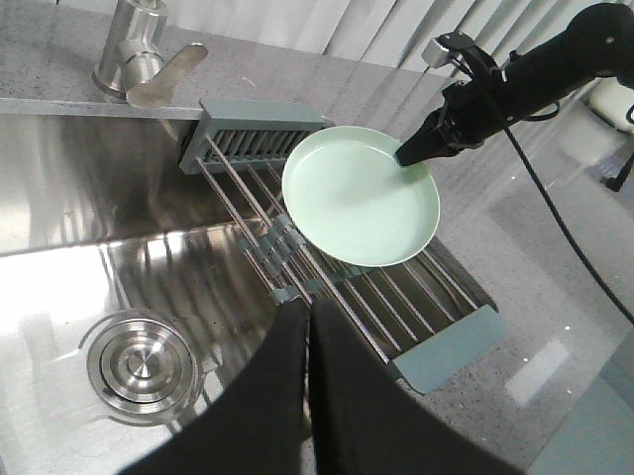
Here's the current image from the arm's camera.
what is distance of the plate seen at (359, 196) to the camera
Tell me briefly.
The plate seen at (359, 196) sits about 550 millimetres away.
Find which of the spot at (109, 416) and the spot at (174, 94) lies farther from the camera. Tell me briefly.
The spot at (174, 94), it's more distant.
What distance separates the spot at (49, 320) from the camera? Tell me briefly.
Its depth is about 492 millimetres.
When you look at this picture and think about how far things are from the camera, which would you say is nearer, the spot at (487, 127) or the spot at (190, 453)? Tell me briefly.
It's the spot at (190, 453).
What's the distance to the spot at (465, 316) from the camera position? Tell me briefly.
Depth: 544 millimetres.
what is distance between the plate seen at (359, 196) and the spot at (465, 316)
Tell me briefly.
About 177 millimetres, straight-line.
how far away is the spot at (186, 103) from the camera in this shot
Tell me briefly.
It's about 538 millimetres away.
